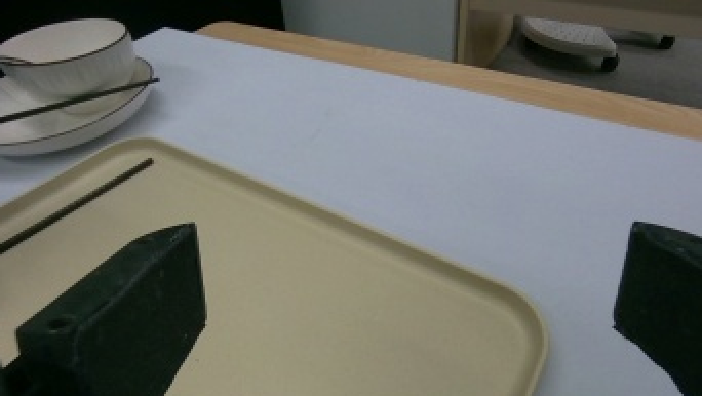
Measured from the camera, the closer of the surface at 72,54 and the surface at 269,358 is the surface at 269,358.
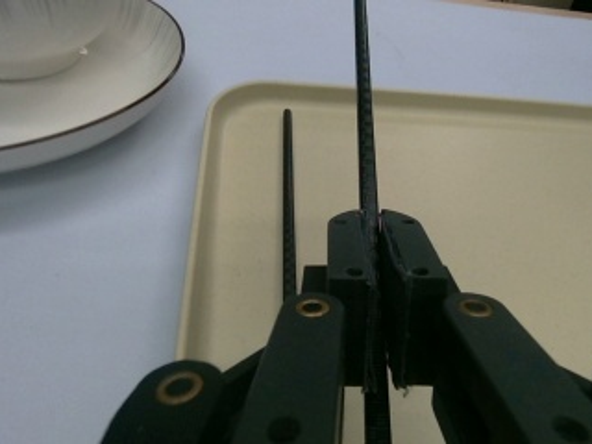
Measured from the camera, the closer of the surface at 322,215 and the surface at 581,198 is the surface at 322,215.
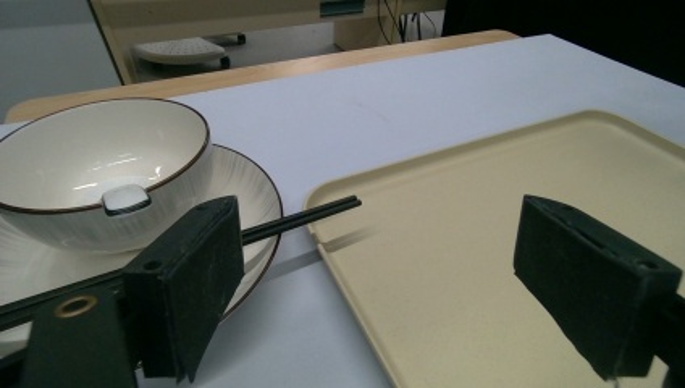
Measured from the camera, the closer of the surface at 561,354 and the surface at 622,314 is the surface at 622,314.
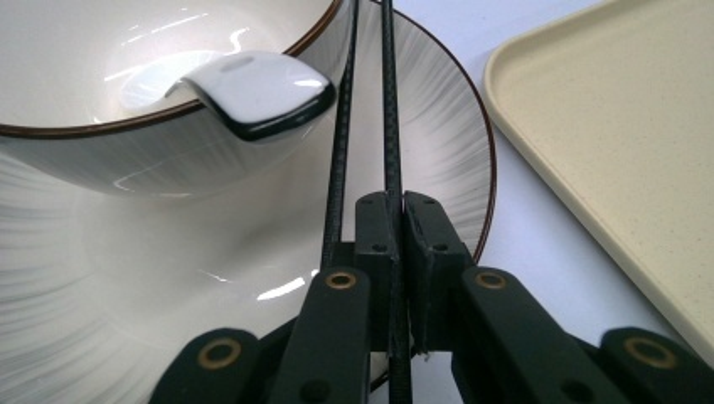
Measured from the camera, the closer of the surface at 223,83 and the surface at 49,234 is the surface at 223,83.
